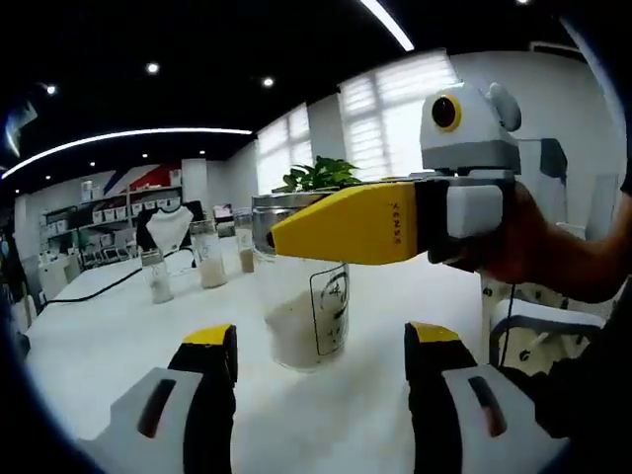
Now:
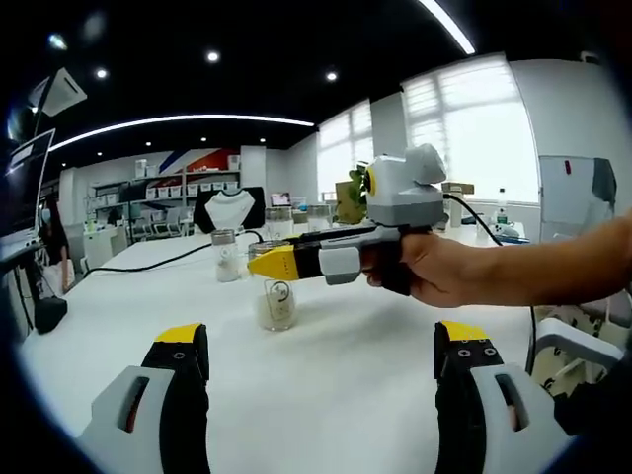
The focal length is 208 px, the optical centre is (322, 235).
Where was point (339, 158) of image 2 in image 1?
[277, 164]
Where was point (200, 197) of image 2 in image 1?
[142, 217]
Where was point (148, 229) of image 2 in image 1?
[98, 255]
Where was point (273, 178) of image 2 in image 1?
[214, 190]
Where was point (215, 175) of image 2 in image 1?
[158, 192]
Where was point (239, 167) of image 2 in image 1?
[181, 182]
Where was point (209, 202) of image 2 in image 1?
[150, 221]
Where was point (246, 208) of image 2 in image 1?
[185, 224]
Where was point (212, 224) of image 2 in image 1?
[154, 244]
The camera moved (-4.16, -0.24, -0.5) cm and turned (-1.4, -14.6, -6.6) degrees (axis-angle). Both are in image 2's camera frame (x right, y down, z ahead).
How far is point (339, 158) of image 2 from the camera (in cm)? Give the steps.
In image 1: (277, 164)
Lens distortion: small
Without the rotation = (277, 164) rotated by (1.4, 14.6, 6.6) degrees = (339, 158)
Disparity in x = 339 - 339 = 0 px, too small to triangulate
Estimated depth ≈ 375.9 cm
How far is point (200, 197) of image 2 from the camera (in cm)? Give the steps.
In image 1: (142, 217)
Lens distortion: too large to triangulate
Estimated depth ≈ 112.2 cm
